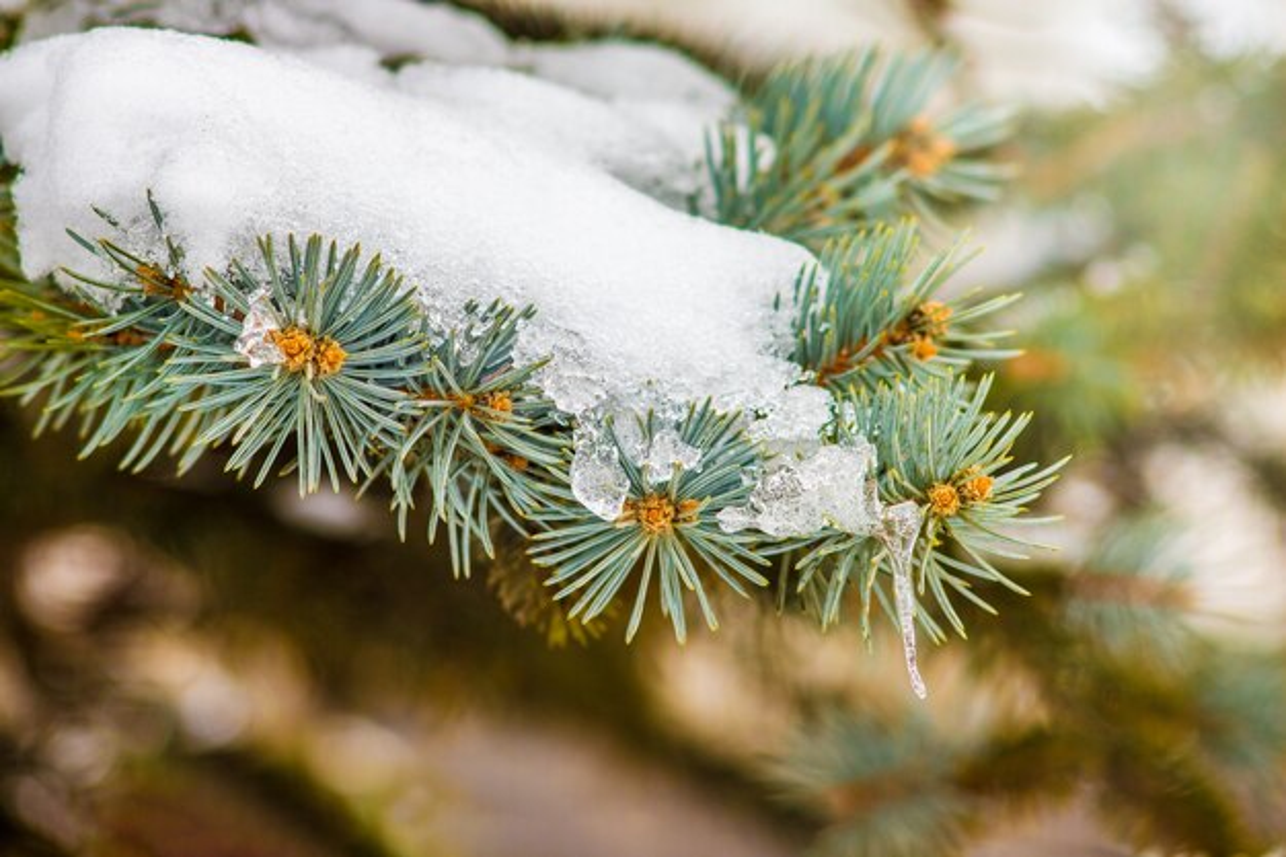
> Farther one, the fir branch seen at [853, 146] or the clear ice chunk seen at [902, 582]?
the fir branch
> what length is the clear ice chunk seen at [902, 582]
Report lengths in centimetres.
about 2.8 cm
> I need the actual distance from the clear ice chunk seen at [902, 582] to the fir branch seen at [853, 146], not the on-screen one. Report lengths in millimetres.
about 103 mm
